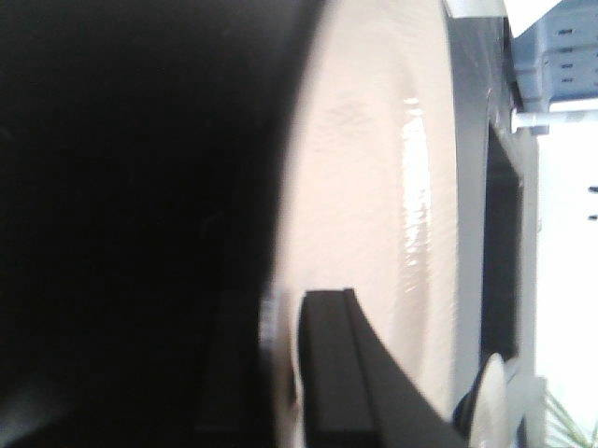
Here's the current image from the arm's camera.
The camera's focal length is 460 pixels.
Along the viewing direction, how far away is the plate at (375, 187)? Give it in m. 0.206 metres
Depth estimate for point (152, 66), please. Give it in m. 0.103 metres
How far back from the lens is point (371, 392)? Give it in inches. 2.8 inches
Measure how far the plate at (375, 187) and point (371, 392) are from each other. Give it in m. 0.142 metres
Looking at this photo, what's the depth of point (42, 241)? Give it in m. 0.087 metres
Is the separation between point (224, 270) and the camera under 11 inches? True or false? true
